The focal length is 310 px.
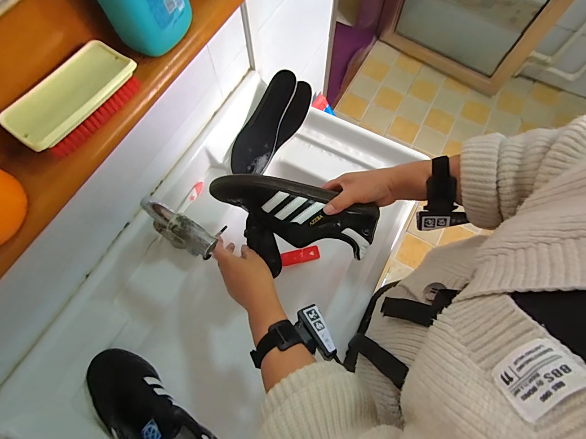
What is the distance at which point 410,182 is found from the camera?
45.1 centimetres

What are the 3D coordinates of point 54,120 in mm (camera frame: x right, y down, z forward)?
(-247, -103, 314)

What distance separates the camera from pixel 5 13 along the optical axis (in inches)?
11.08

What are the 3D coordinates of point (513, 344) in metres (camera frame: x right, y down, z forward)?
(0.148, 0.084, 0.206)

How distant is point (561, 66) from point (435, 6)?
0.746m

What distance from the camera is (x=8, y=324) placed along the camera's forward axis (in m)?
0.476

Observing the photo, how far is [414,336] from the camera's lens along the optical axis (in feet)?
1.164

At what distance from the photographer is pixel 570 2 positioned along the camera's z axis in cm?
135.9

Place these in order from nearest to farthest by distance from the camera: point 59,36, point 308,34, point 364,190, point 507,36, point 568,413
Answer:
point 568,413, point 59,36, point 364,190, point 308,34, point 507,36

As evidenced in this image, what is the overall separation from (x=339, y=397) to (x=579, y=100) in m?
2.243

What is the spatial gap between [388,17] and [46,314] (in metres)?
2.135

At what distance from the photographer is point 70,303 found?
1.769ft

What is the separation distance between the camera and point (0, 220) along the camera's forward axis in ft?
0.891

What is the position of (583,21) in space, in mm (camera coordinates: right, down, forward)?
(1363, -931, 1432)

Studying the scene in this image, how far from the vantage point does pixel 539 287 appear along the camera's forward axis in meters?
0.222

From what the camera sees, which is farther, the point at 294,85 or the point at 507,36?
the point at 507,36

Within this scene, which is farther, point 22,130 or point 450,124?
point 450,124

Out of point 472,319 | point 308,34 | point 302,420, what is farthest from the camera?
point 308,34

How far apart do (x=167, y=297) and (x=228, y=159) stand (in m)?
0.340

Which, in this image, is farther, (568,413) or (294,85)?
(294,85)

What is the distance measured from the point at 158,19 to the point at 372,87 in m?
1.712

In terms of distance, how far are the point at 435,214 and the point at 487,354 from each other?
273 millimetres

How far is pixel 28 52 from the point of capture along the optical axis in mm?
308
